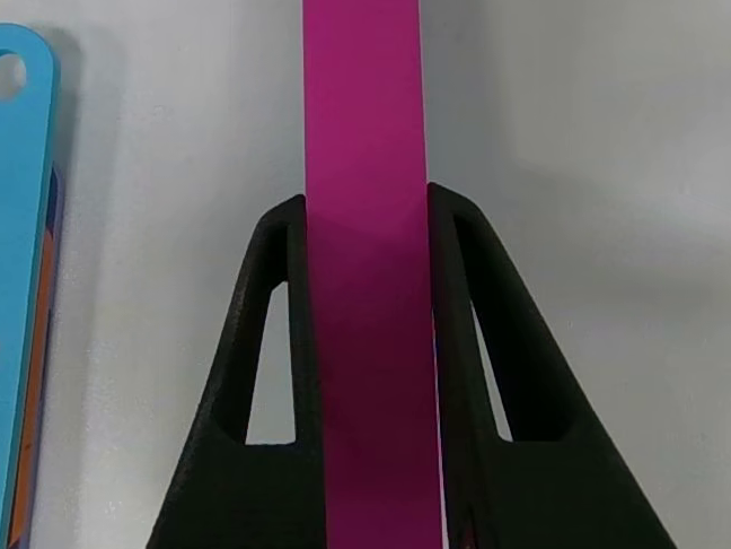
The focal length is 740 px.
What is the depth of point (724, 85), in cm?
13.2
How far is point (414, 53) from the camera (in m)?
0.124
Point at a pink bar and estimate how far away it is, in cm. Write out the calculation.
Pixel: (371, 228)
Opposite edges: (307, 229), (428, 223)
Size in the image = √((428 − 307)² + (229 − 223)²) = 121 px
Real size ≈ 2.0 cm
Distance = focal length × real size ÷ size in the image = 740 × 2.0 ÷ 121 = 12.2 cm
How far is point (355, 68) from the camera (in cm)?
12.4
